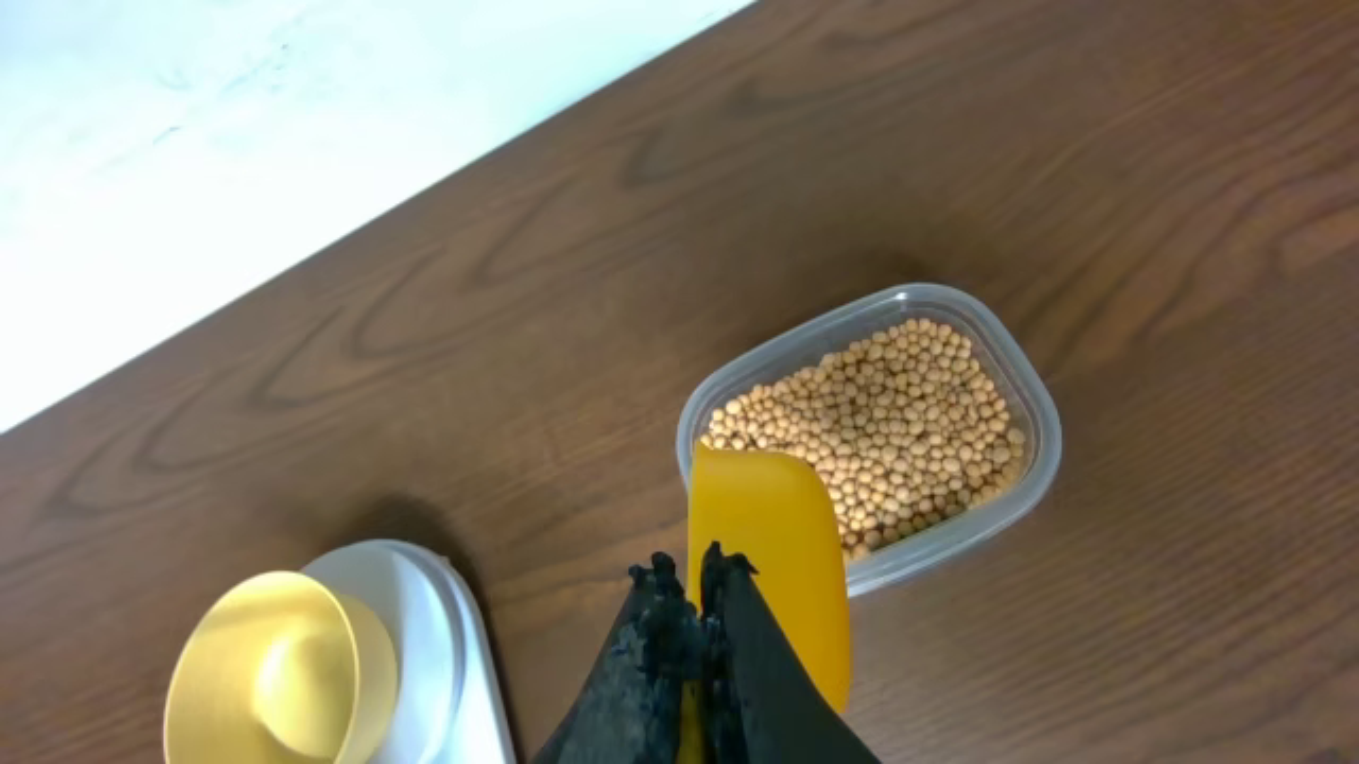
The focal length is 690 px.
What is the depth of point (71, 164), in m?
0.427
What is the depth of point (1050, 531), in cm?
33.5
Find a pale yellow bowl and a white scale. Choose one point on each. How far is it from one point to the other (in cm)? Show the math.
Pale yellow bowl: at (281, 699), depth ≈ 37.3 cm
White scale: at (451, 728), depth ≈ 36.3 cm
Offset in the image plane ≈ 9.7 cm
Depth offset = 37.3 − 36.3 = 1.0 cm
Total distance = √(offset in the image plane² + depth offset²) = √(9.7² + 1.0²) = 9.8 cm
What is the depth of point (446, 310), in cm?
49.6
